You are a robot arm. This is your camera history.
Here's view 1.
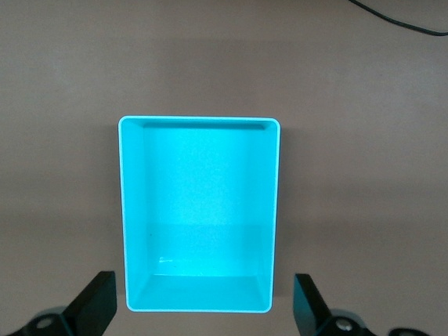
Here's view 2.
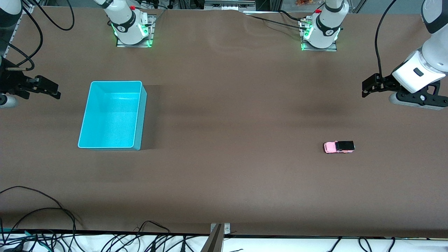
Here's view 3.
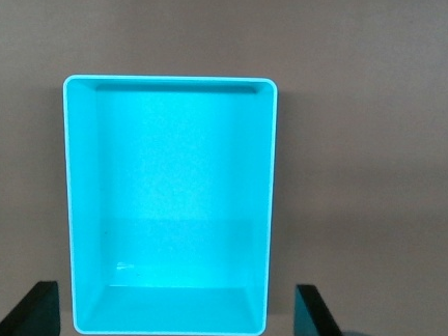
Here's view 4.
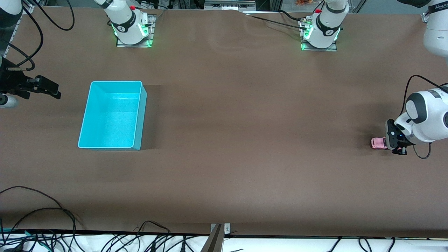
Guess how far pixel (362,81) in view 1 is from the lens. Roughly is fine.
Somewhere near 21 inches.
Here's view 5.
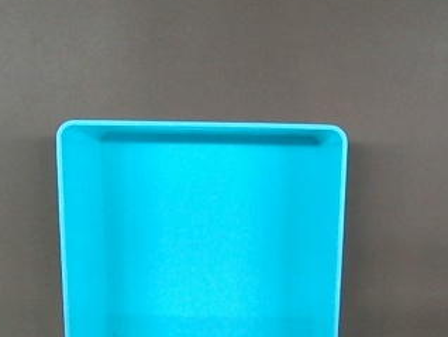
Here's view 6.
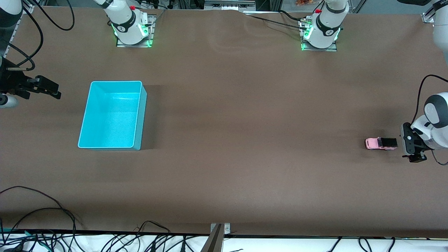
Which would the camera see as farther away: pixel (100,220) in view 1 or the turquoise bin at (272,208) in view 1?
Looks like pixel (100,220) in view 1.
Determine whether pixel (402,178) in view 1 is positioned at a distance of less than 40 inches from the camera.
yes
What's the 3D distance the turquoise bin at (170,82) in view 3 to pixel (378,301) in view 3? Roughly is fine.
Best guess: 18 inches.
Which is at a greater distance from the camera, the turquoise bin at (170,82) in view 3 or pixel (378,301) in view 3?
It would be pixel (378,301) in view 3.
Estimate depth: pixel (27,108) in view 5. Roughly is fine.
I'd estimate 22 inches.
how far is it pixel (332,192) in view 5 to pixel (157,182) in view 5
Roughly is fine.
Best guess: 7 inches.
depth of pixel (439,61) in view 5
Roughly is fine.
21 inches from the camera.
